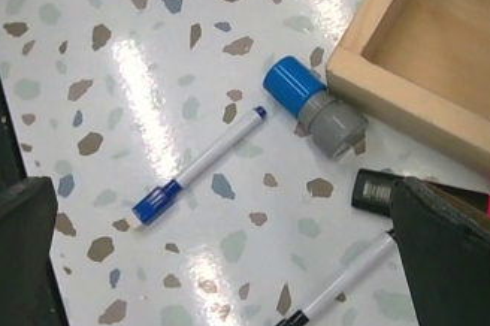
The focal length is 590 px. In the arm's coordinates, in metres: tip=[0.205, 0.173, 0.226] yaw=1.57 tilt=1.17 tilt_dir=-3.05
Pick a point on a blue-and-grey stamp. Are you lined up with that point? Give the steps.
Blue-and-grey stamp: pixel (315, 105)
Where the gripper would land if lowered straight down: (298, 251)
Gap right in the image ≈ 0.016 m
Gap up in the image ≈ 0.081 m
Image right, in the arm's axes = (cos(yaw), sin(yaw)) = (cos(1.57), sin(1.57)) = (0.001, 1.000)
Image up, in the arm's axes = (-sin(yaw), cos(yaw)) = (-1.000, 0.001)
Move = gap right × image right + gap up × image up = 0.016 × (0.001, 1.000) + 0.081 × (-1.000, 0.001) = (-0.081, 0.016) m
New position = tip + move = (0.205, 0.173) + (-0.081, 0.016) = (0.124, 0.189) m
Length of the move = √((-0.081)² + 0.016²) = 0.083 m
Lined up (within 0.02 m)? 0.083 ≥ 0.02, so no
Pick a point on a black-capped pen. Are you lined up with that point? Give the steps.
Black-capped pen: pixel (326, 299)
Where the gripper would land if lowered straight down: (298, 251)
Gap right in the image ≈ 0.016 m
Gap up in the image ≈ -0.028 m
Image right, in the arm's axes = (cos(yaw), sin(yaw)) = (cos(1.57), sin(1.57)) = (0.001, 1.000)
Image up, in the arm's axes = (-sin(yaw), cos(yaw)) = (-1.000, 0.001)
Move = gap right × image right + gap up × image up = 0.016 × (0.001, 1.000) + (-0.028) × (-1.000, 0.001) = (0.028, 0.016) m
New position = tip + move = (0.205, 0.173) + (0.028, 0.016) = (0.233, 0.189) m
Length of the move = √(0.028² + 0.016²) = 0.032 m
Lined up (within 0.02 m)? 0.032 ≥ 0.02, so no
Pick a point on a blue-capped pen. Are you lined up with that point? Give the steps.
Blue-capped pen: pixel (199, 166)
Where the gripper would land if lowered straight down: (298, 251)
Gap right in the image ≈ -0.060 m
Gap up in the image ≈ 0.052 m
Image right, in the arm's axes = (cos(yaw), sin(yaw)) = (cos(1.57), sin(1.57)) = (0.001, 1.000)
Image up, in the arm's axes = (-sin(yaw), cos(yaw)) = (-1.000, 0.001)
Move = gap right × image right + gap up × image up = -0.060 × (0.001, 1.000) + 0.052 × (-1.000, 0.001) = (-0.052, -0.060) m
New position = tip + move = (0.205, 0.173) + (-0.052, -0.060) = (0.153, 0.113) m
Length of the move = √((-0.052)² + (-0.060)²) = 0.079 m
Lined up (within 0.02 m)? 0.079 ≥ 0.02, so no
